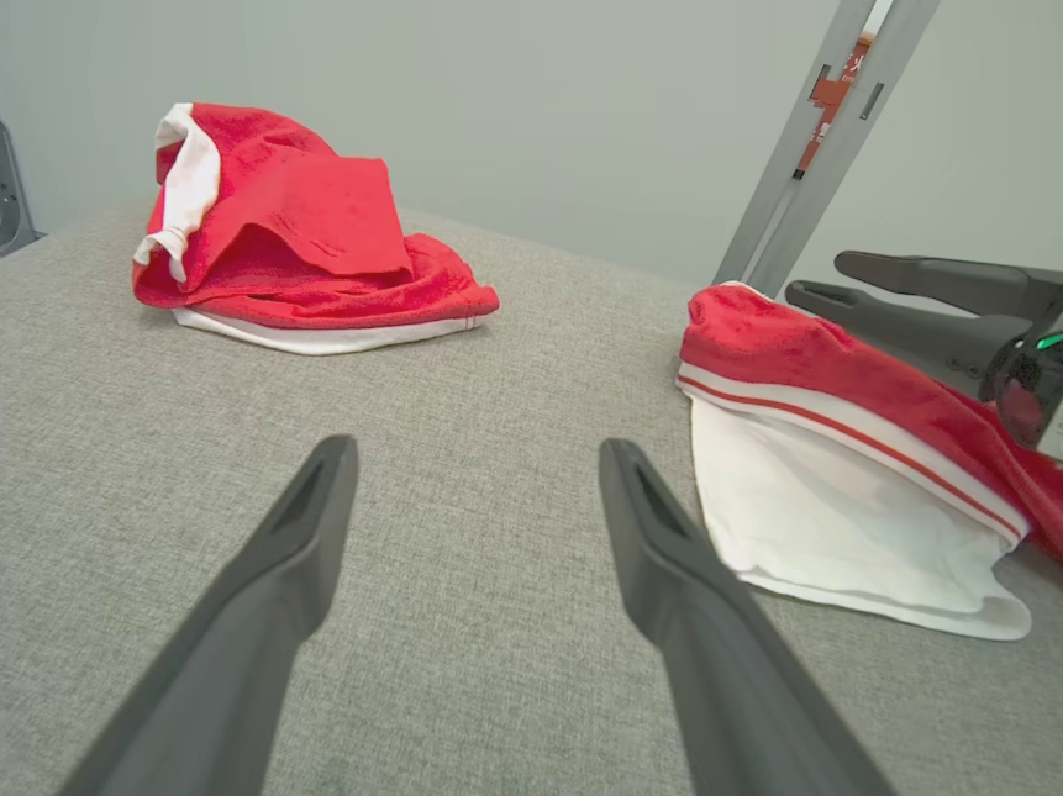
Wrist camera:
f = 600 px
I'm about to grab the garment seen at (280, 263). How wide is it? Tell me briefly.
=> Somewhere near 16.5 cm.
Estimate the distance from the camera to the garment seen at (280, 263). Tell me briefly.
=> That's 28.9 cm.
